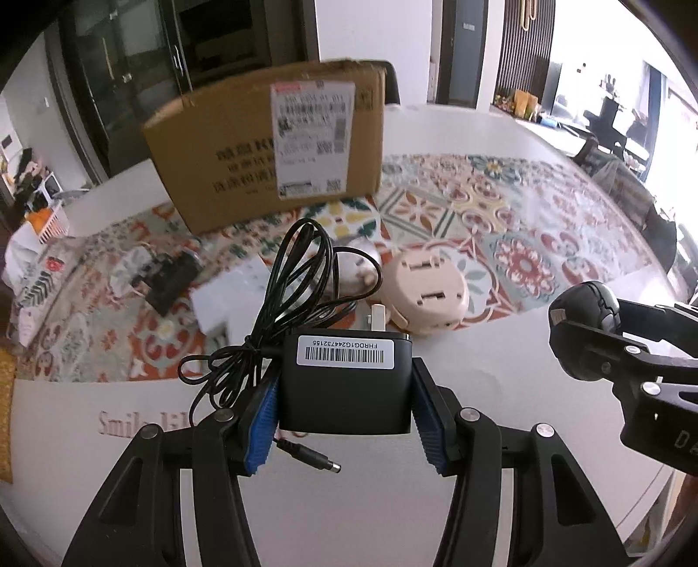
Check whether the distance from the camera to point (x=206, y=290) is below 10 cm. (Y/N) N
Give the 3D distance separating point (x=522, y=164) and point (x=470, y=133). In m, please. about 0.136 m
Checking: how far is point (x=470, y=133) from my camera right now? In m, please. about 0.445 m
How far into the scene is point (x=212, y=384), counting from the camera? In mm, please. about 117 mm
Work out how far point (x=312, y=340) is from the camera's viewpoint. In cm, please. about 10.2 cm
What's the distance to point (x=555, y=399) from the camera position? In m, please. about 0.163 m
